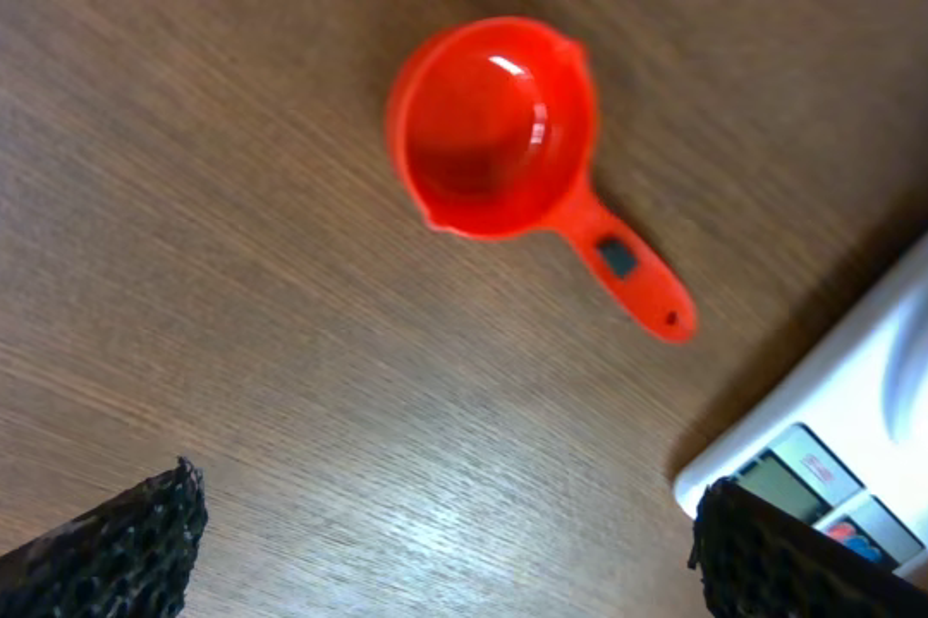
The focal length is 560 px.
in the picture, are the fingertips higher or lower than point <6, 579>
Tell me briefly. In the picture, the fingertips appear higher than point <6, 579>.
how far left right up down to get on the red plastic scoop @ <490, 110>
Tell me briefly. That's 1.0 cm to the right and 5.2 cm up.
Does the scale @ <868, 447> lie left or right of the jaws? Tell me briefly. Confirmed: right.
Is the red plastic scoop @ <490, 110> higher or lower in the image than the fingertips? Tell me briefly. In the image, the red plastic scoop @ <490, 110> appears higher than the fingertips.
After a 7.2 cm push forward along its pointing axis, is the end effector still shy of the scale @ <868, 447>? yep
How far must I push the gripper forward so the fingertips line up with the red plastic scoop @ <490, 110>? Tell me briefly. It's 11.1 cm.
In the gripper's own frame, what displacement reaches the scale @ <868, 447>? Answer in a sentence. Move 18.0 cm to the right, 8.9 cm down and 12.1 cm forward.
